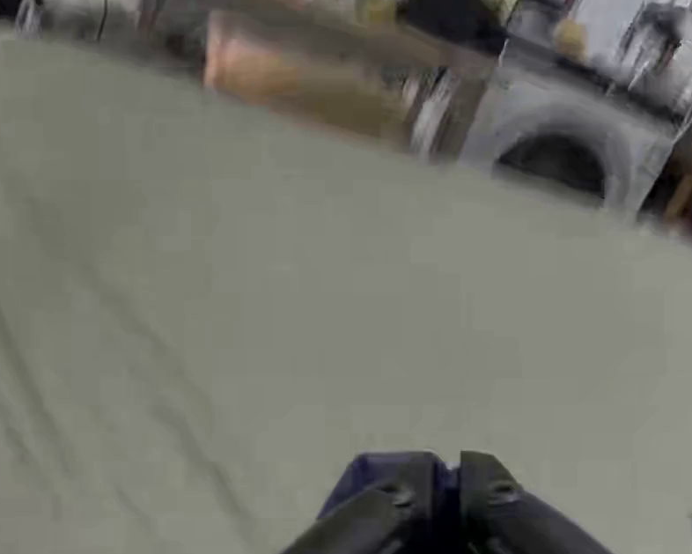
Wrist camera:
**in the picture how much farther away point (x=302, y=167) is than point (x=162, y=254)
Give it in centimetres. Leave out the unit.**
25.5

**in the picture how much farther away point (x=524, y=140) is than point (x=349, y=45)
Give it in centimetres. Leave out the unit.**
22.6

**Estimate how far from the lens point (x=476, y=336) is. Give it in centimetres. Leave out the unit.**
50.8

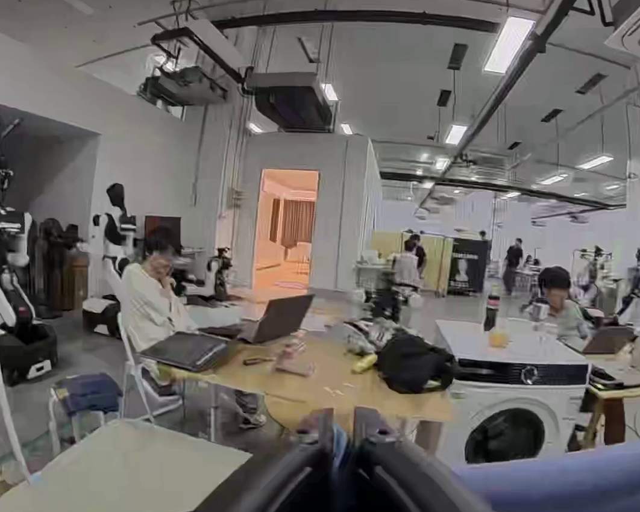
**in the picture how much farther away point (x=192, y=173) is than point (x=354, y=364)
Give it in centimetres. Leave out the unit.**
455.2

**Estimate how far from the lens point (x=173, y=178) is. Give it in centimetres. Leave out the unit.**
548.9

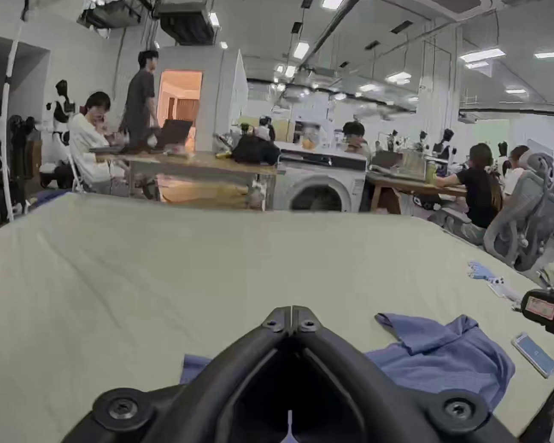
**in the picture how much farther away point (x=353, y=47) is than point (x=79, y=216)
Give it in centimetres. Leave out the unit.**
645.7

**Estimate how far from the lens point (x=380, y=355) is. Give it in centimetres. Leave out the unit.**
37.0

